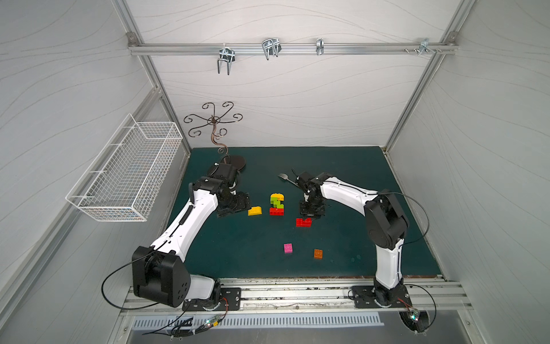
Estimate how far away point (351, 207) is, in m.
0.62
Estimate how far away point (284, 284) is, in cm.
78.8
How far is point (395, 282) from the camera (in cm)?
62.7
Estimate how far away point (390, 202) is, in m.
0.54
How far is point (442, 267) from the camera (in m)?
0.87
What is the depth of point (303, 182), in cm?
78.9
